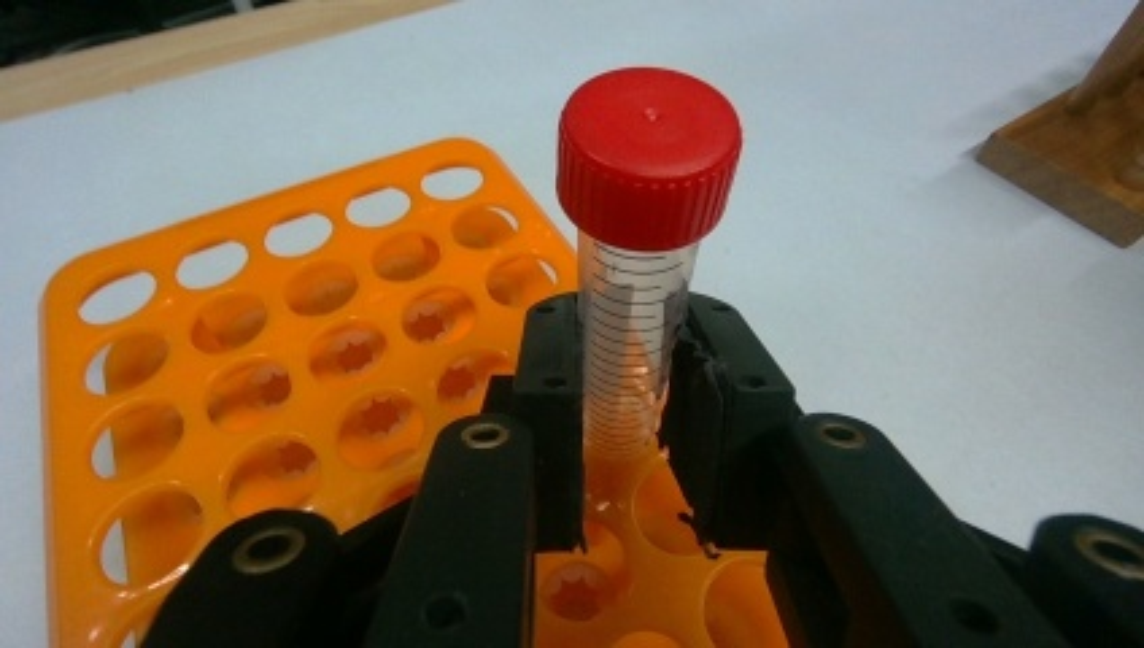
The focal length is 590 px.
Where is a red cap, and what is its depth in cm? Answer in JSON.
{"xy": [648, 125], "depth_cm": 5.8}
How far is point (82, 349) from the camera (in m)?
0.135
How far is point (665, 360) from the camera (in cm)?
8.6
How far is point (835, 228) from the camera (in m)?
0.233
